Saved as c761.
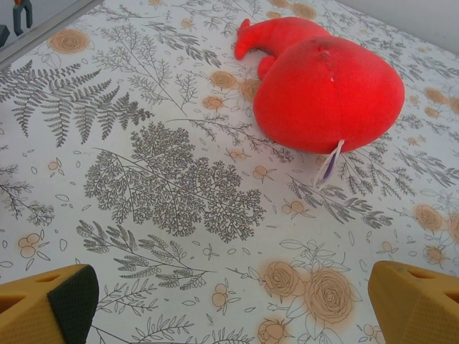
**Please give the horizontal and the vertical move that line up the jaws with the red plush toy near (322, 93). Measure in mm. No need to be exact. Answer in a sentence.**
That's 70 mm right and 33 mm up.

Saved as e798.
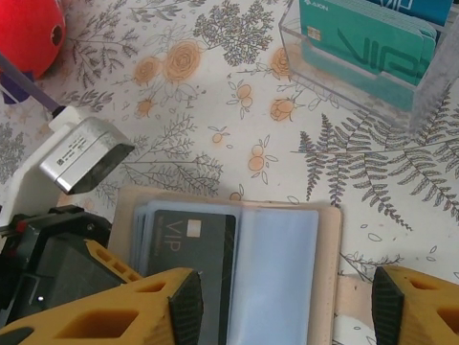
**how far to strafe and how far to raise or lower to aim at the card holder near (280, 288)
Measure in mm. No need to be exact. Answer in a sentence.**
3 mm left and 119 mm down should do it.

